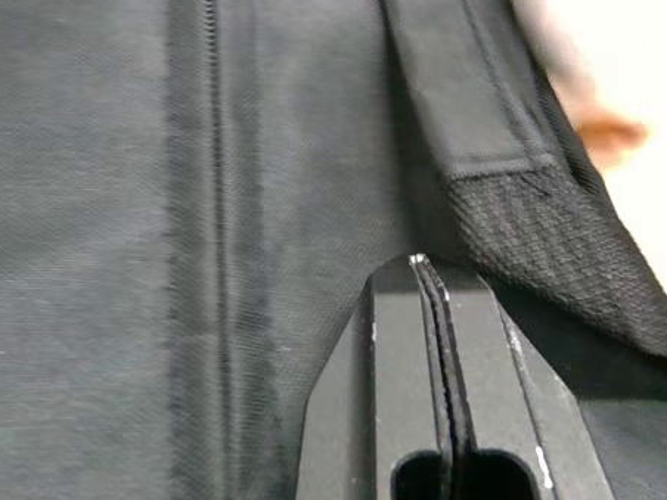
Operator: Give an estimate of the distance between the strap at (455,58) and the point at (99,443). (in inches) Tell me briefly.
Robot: roughly 3.6 inches
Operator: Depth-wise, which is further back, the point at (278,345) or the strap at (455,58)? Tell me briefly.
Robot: It's the strap at (455,58).
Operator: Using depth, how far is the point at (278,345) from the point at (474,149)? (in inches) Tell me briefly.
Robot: ~1.9 inches
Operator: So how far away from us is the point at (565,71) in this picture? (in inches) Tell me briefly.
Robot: Its depth is about 4.8 inches.
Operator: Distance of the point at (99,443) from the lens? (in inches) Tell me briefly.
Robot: Around 3.3 inches.
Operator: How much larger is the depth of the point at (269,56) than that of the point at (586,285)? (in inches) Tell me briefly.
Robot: By about 1.5 inches.
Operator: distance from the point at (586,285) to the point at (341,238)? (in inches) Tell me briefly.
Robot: Looks like 1.7 inches.
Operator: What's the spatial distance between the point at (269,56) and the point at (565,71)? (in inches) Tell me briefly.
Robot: Approximately 2.5 inches.
